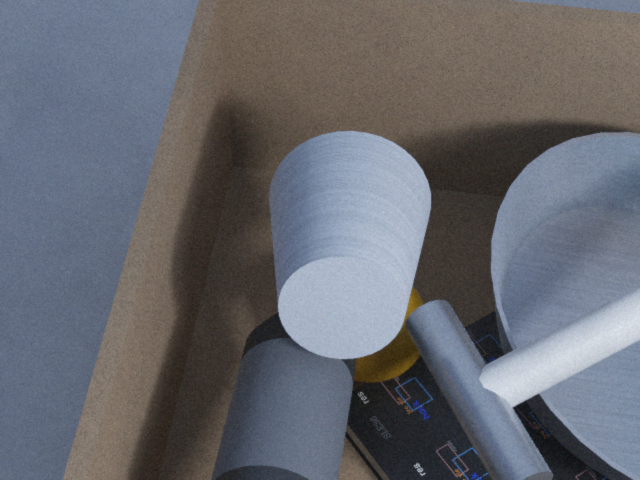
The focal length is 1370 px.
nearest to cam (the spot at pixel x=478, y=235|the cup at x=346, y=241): the cup at x=346, y=241
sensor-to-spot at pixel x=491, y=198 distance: 36.8 in
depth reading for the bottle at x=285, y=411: 26.5 in
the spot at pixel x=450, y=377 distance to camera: 27.2 in
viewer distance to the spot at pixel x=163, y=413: 31.1 in
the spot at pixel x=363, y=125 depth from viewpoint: 35.4 in
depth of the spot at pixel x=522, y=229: 31.5 in
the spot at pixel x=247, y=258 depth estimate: 35.4 in
